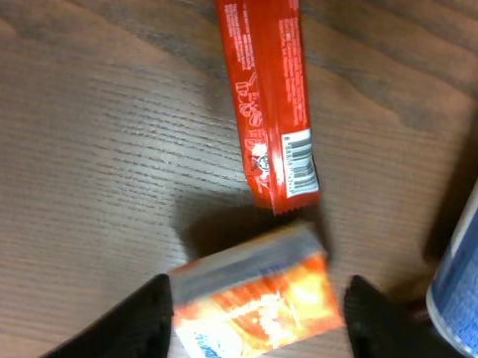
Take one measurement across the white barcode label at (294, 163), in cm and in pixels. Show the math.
Physical size ≈ 1.4 cm
Endpoints: (284, 165), (313, 161)
Apparent size = √((313 - 284)² + (165 - 161)²) = 29 px
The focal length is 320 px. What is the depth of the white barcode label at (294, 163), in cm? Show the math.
Distance = focal length × physical size / apparent size = 320 × 1.4 / 29 = 15.4 cm
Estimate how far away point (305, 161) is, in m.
0.142
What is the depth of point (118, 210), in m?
0.158
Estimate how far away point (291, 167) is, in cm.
14.1
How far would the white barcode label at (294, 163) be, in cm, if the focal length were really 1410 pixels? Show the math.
Distance = focal length × physical size / apparent size = 1410 × 1.4 / 29 = 68.1 cm
